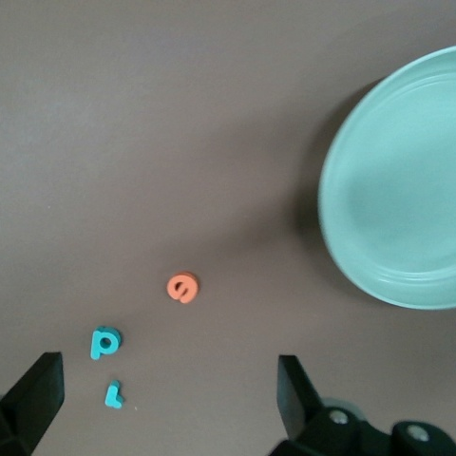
**What left-right shift would put the TCP in line with the round pale mint-green plate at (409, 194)?**
Right: 7.2 in.

**How much reach is still needed along the approach axis to get level with the round pale mint-green plate?**
5.4 in.

**Find how much the round pale mint-green plate is above or below the end effector axis, per the wrist camera.**
Up: 2.9 in.

